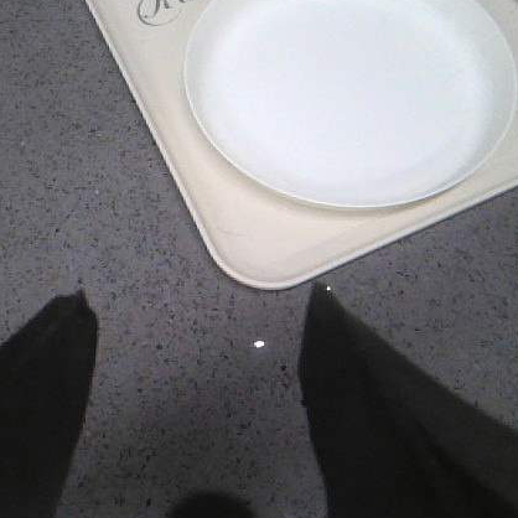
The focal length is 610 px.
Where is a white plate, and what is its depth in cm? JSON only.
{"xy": [350, 79], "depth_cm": 36.2}
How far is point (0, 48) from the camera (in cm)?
39.3
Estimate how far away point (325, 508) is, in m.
0.256
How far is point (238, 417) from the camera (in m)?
0.277
